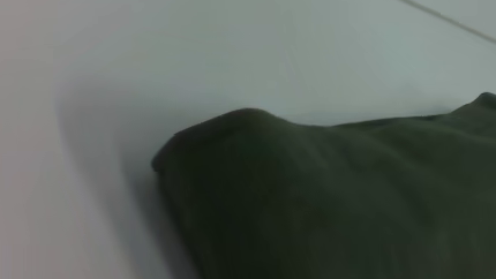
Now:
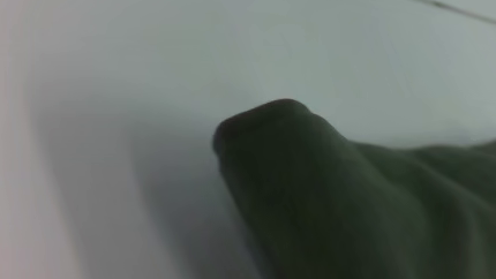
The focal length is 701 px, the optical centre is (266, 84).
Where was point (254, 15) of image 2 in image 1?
out of view
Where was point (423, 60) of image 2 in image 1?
[318, 29]
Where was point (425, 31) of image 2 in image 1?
out of view
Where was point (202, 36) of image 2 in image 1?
out of view
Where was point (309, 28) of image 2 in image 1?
out of view
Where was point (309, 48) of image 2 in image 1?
out of view
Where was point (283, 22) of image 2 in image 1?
out of view
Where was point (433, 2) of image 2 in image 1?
out of view
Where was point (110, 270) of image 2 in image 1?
out of view
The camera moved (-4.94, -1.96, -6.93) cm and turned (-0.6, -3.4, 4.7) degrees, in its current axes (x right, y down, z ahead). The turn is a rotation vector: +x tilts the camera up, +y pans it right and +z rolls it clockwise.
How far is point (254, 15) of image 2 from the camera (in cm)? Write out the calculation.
Match in image 1: out of view, so can't triangulate
Estimated depth: about 33.1 cm
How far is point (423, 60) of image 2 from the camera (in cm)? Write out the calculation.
Match in image 1: (318, 29)
Lens distortion: small
With the camera's turn undone = (318, 29) rotated by (0.6, 3.4, -4.7) degrees = (355, 15)
Shift in x = 355 - 423 = -68 px
Pixels from centre = 355 - 266 = 89 px
Depth = (focal length * move right - pixels from centre * move ahead) / shift = (701 * (-4.94) - 89 * (-6.93)) / (-68) = (-3462.94 - (-616.77)) / (-68) = -2846.17 / (-68) = 41.9 cm
